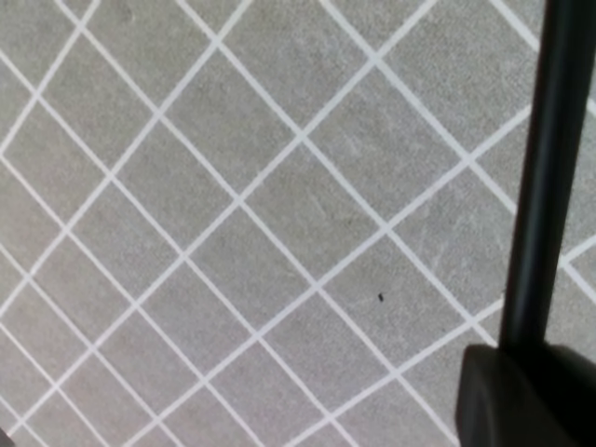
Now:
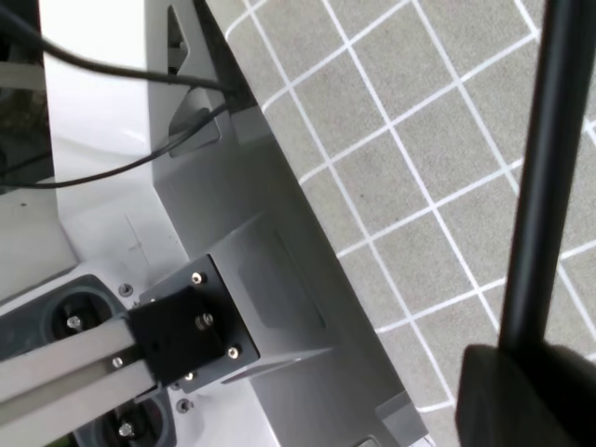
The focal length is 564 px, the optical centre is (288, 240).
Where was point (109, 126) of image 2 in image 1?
out of view
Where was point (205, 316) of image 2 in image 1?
out of view
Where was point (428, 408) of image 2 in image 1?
out of view
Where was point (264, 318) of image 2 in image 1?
out of view
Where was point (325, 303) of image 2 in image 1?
hidden
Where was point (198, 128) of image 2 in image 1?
out of view
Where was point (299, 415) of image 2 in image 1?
out of view
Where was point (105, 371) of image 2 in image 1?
out of view
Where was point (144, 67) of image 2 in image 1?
out of view
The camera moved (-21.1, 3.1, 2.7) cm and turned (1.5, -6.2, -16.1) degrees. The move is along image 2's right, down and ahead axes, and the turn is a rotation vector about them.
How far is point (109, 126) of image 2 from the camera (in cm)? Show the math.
Match in image 1: out of view, so can't triangulate
Estimated depth ~ 46.9 cm
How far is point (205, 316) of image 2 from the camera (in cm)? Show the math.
Match in image 1: out of view, so can't triangulate
Estimated depth ~ 34.9 cm
